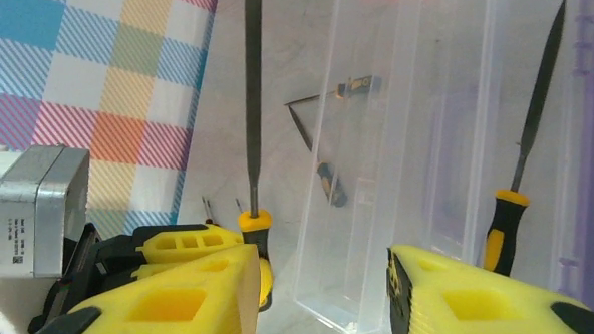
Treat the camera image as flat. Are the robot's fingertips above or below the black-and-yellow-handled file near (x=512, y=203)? Below.
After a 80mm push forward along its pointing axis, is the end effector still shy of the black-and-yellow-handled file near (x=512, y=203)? Yep.
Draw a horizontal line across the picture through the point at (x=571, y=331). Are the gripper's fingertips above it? Yep.
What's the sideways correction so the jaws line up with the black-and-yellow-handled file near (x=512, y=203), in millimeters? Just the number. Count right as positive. 104
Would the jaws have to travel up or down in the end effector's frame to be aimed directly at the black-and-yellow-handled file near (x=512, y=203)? down
